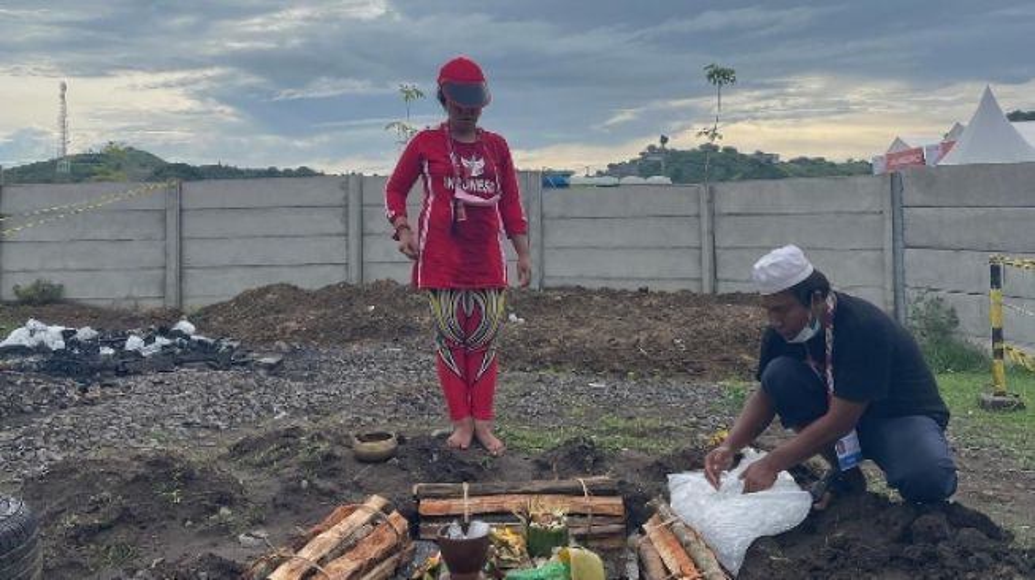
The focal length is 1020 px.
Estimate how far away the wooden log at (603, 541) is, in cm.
440.6
